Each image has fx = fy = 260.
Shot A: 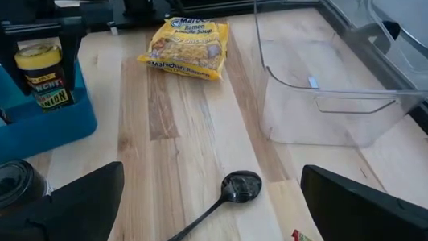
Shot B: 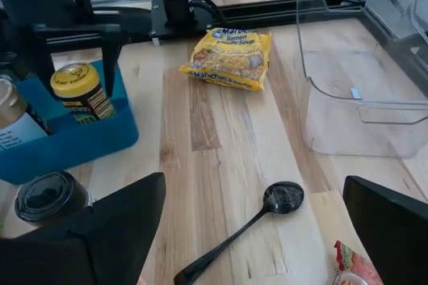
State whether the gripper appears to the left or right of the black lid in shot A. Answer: right
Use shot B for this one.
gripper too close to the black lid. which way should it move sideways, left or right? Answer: right
